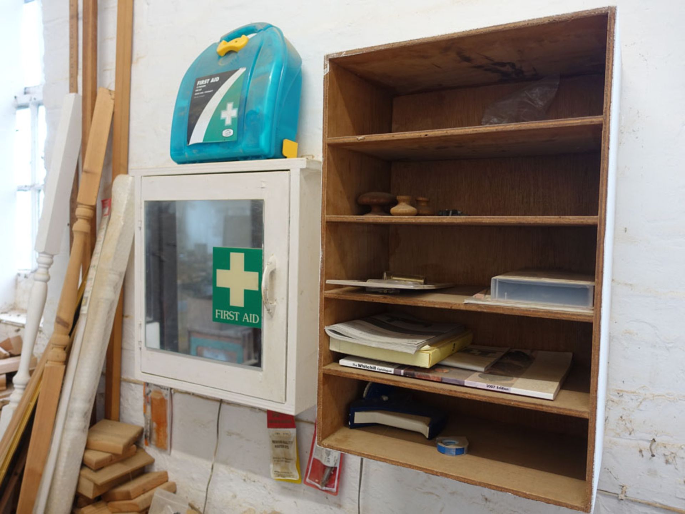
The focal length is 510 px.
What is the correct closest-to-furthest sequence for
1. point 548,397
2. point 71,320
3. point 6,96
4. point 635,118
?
point 548,397 → point 635,118 → point 71,320 → point 6,96

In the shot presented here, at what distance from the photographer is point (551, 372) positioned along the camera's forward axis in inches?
42.9

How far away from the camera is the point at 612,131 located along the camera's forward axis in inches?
37.3

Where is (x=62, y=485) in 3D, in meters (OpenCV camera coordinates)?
(-0.94, 0.77, 1.72)

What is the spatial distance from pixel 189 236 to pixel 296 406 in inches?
22.7

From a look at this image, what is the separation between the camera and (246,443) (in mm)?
1727

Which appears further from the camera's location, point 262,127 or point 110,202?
point 110,202

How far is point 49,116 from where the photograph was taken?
2.19 m

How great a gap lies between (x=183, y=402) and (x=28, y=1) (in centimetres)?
253

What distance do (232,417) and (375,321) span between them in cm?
76

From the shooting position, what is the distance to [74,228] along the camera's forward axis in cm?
185

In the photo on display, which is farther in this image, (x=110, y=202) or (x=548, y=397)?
(x=110, y=202)

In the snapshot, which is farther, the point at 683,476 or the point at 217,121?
the point at 217,121

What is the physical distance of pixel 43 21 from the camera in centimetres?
220

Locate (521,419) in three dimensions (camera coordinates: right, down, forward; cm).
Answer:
(44, 40, 127)

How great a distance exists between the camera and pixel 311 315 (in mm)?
1380

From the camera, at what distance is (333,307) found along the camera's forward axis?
122 cm

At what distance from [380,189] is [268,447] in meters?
0.92

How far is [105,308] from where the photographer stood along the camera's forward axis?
1797 millimetres

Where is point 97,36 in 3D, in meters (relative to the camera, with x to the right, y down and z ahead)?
(-0.98, -0.89, 2.06)

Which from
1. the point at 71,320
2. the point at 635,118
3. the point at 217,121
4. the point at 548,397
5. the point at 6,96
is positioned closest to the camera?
the point at 548,397

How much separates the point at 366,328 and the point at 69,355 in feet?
4.11

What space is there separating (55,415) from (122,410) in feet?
0.99
